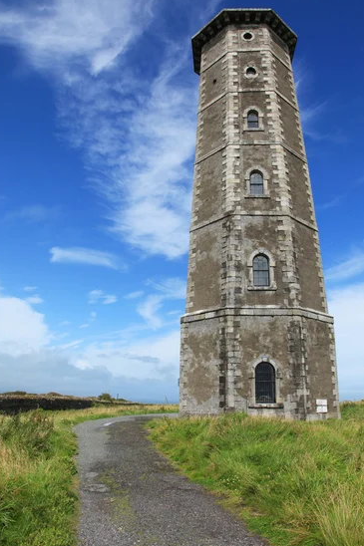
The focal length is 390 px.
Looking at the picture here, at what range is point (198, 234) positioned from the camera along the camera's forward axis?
61.8 ft

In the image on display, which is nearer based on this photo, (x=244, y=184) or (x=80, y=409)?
(x=244, y=184)

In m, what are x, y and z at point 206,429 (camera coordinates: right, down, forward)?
(0.72, 4.55, 11.11)

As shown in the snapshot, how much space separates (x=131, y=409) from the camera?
27.9 metres

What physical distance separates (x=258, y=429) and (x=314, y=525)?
5.28 metres

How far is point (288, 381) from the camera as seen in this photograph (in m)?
15.1

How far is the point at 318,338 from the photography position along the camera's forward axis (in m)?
16.5

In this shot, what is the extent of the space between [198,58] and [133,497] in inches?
1003

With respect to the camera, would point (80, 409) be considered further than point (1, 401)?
Yes

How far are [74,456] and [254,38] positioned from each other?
22.1 m

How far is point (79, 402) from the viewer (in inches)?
1108

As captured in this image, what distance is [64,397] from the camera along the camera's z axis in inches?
1111

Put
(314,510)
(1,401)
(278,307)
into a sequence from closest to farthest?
(314,510) < (278,307) < (1,401)

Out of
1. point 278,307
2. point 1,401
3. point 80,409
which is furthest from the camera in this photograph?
point 80,409

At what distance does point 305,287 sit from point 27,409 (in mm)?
16366

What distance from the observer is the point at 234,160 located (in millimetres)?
18568

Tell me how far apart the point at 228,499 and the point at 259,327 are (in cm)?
955

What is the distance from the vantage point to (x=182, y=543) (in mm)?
4986

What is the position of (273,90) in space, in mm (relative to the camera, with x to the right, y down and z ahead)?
(4731, -9419, 19949)

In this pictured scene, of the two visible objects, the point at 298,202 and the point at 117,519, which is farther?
the point at 298,202

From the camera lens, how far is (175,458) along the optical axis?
10128 millimetres

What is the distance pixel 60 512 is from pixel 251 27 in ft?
79.5

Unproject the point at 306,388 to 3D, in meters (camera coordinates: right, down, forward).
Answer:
(4.93, 4.55, 15.12)
